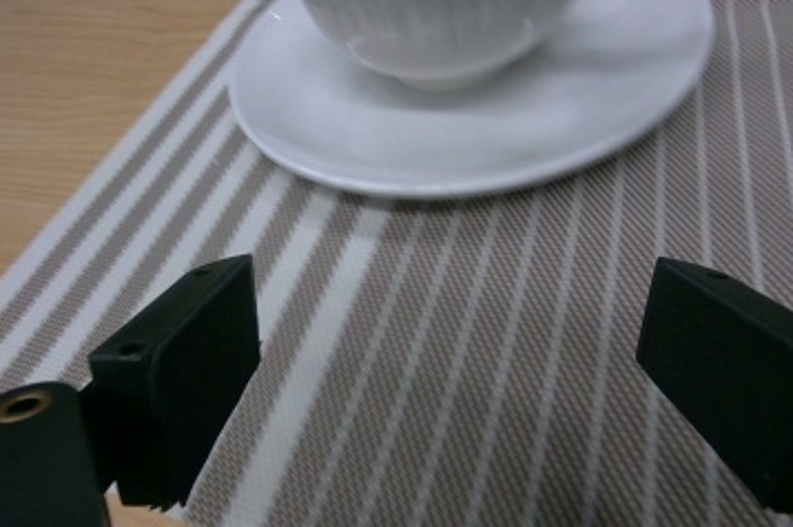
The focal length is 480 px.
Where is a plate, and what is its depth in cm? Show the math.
Location: (379, 138)
Edges: (231, 97), (683, 97)
Size in the image = 683 - 231 = 452 px
Real size ≈ 17.3 cm
Depth = focal length × real size / size in the image = 480 × 17.3 / 452 = 18.4 cm
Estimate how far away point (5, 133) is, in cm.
26.1
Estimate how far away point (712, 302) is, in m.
0.08
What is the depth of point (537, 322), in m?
0.14
